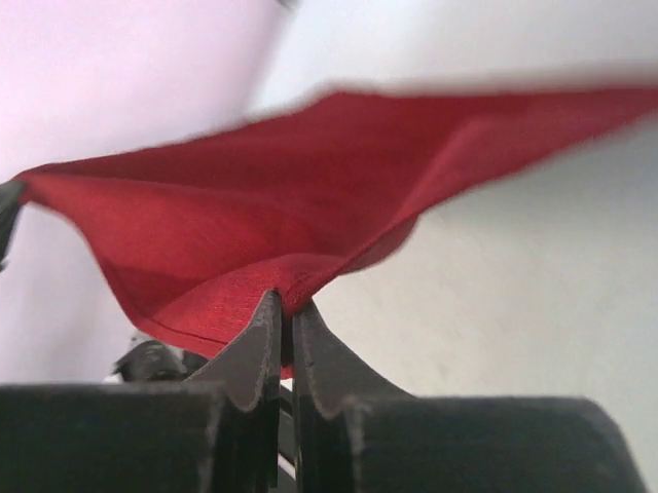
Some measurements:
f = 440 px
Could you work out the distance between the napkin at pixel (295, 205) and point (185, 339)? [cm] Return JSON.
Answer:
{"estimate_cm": 12.6}
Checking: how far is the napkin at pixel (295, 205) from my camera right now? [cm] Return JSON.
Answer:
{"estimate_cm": 29.6}
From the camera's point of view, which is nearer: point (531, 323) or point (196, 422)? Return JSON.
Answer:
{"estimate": "point (196, 422)"}
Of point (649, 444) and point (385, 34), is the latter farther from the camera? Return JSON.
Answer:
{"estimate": true}
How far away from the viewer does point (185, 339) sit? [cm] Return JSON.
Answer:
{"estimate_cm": 20.0}
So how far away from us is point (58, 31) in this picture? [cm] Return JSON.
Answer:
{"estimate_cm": 69.4}
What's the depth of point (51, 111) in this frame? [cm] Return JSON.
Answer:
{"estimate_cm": 71.0}
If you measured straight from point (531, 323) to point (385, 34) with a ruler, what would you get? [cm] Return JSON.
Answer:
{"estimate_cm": 47.4}
